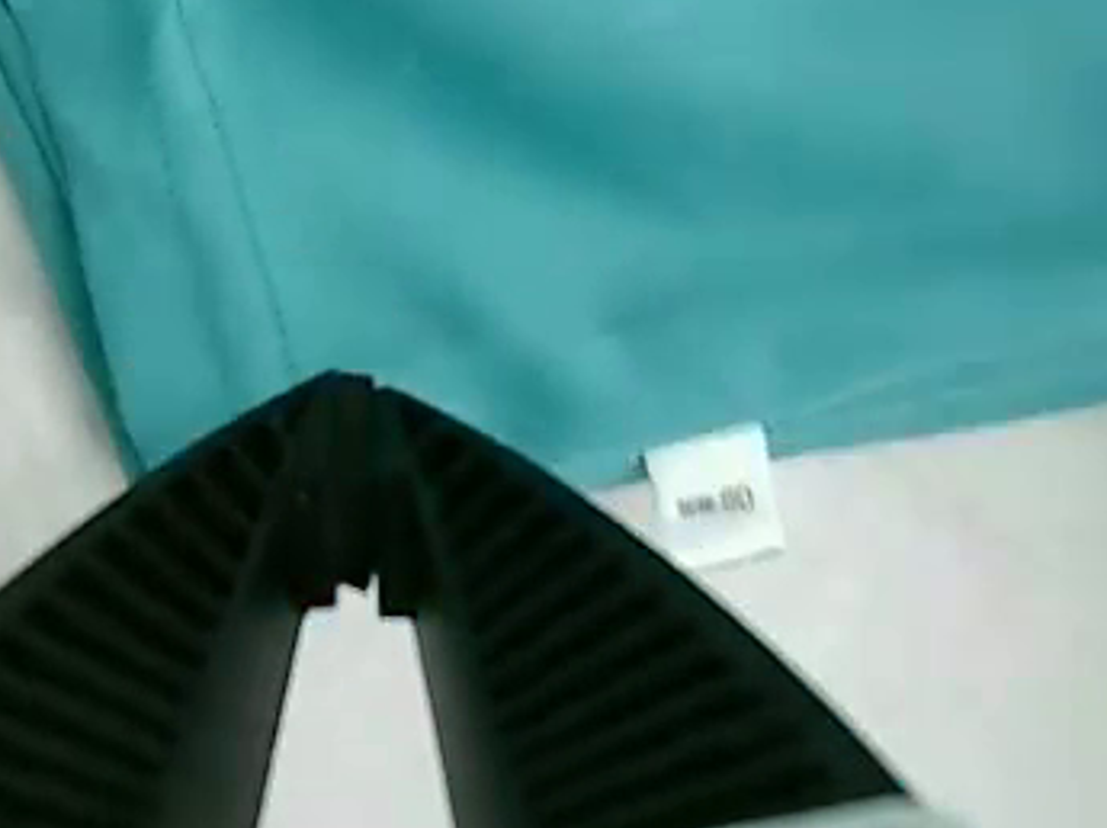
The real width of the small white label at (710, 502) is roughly 15 mm.
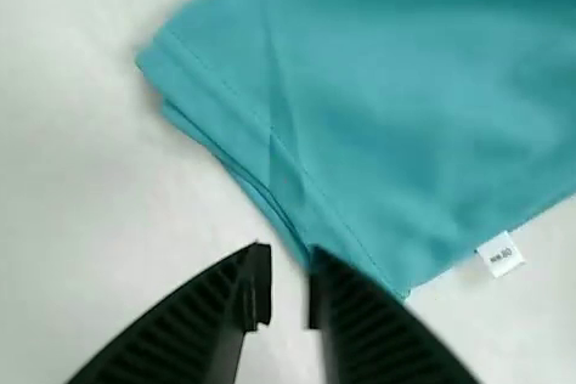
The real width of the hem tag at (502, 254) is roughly 14 mm.
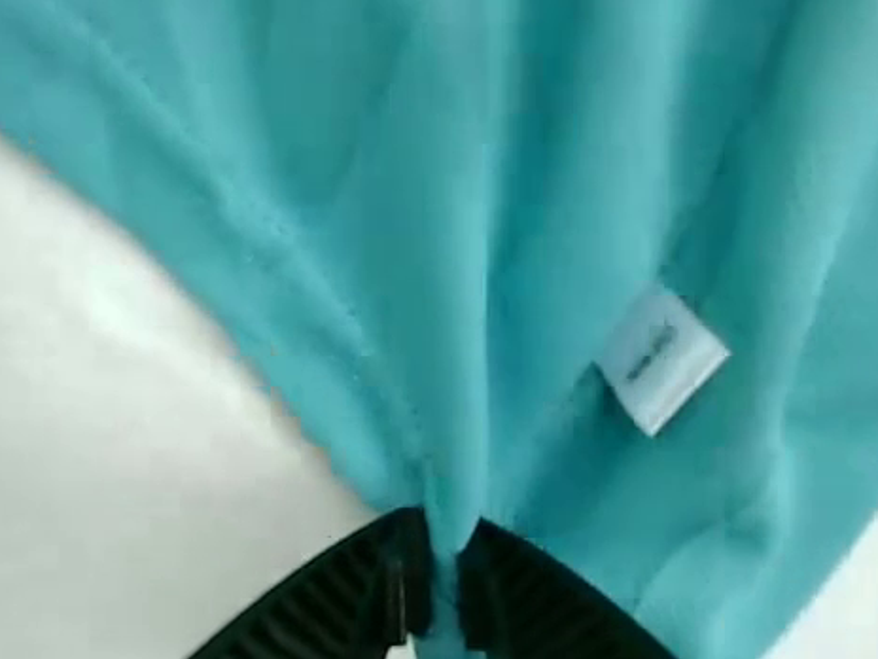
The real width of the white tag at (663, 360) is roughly 17 mm.
